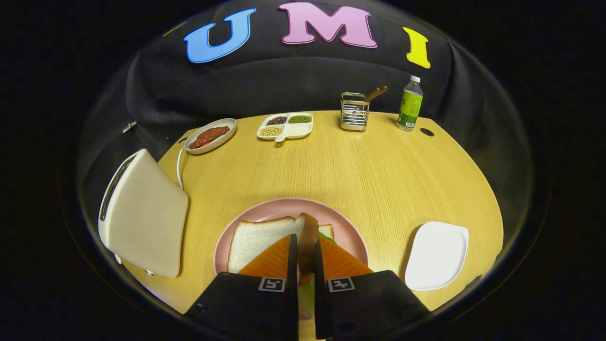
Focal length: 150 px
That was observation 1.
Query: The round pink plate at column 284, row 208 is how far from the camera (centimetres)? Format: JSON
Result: {"answer_cm": 22.9}
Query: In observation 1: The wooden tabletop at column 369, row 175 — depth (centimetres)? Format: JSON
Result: {"answer_cm": 28.6}
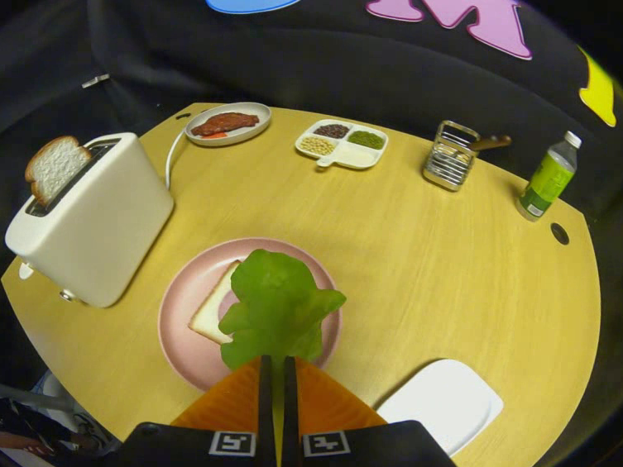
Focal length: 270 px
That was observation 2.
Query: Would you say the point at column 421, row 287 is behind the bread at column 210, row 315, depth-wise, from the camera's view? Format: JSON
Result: {"answer": true}
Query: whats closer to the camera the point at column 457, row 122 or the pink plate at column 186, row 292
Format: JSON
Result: {"answer": "pink plate at column 186, row 292"}
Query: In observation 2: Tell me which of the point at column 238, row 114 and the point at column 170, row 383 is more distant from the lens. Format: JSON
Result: {"answer": "point at column 238, row 114"}
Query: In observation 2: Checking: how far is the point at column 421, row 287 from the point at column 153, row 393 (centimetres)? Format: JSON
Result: {"answer_cm": 35.4}
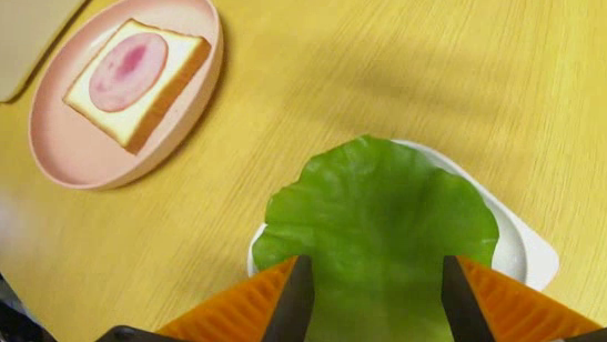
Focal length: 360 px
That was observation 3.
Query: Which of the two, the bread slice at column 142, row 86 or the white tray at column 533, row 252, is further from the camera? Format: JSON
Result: {"answer": "bread slice"}
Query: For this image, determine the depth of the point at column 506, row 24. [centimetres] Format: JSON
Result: {"answer_cm": 22.8}
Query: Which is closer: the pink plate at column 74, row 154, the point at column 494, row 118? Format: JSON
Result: {"answer": "point at column 494, row 118"}
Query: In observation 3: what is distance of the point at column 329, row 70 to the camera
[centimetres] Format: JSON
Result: {"answer_cm": 25.3}
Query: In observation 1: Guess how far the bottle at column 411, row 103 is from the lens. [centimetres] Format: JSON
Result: {"answer_cm": 31.9}
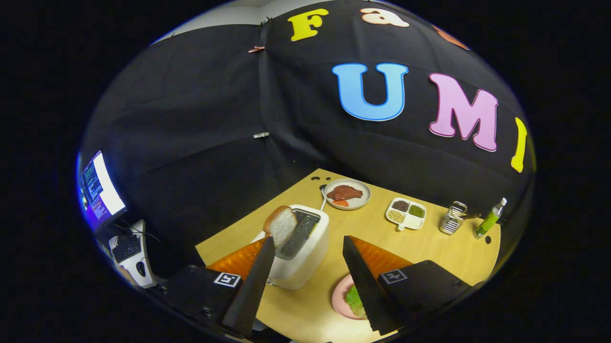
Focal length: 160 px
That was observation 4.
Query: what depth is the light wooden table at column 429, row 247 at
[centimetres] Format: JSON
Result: {"answer_cm": 34.1}
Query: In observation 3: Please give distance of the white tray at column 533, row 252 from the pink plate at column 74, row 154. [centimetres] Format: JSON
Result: {"answer_cm": 32.7}
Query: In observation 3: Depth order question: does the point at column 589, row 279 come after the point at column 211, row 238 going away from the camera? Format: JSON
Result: {"answer": false}
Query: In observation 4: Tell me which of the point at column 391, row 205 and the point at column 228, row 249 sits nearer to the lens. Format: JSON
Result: {"answer": "point at column 228, row 249"}
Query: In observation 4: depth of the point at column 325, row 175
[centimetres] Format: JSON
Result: {"answer_cm": 83.2}
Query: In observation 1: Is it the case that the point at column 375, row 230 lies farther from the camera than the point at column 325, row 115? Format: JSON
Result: {"answer": false}
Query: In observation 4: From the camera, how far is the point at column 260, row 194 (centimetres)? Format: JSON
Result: {"answer_cm": 99.5}
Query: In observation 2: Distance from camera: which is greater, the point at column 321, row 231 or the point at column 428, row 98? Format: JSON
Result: {"answer": "point at column 428, row 98"}
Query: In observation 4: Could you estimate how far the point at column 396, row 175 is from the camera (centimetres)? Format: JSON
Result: {"answer_cm": 63.3}
